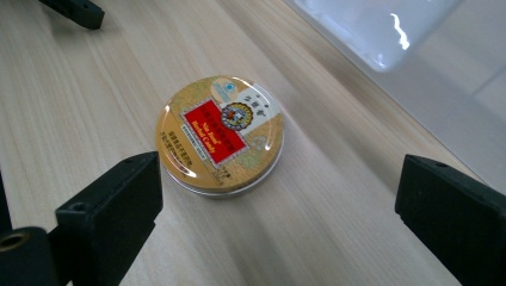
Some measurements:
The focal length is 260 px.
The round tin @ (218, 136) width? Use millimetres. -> 70 mm
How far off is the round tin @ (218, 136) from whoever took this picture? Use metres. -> 0.140 m
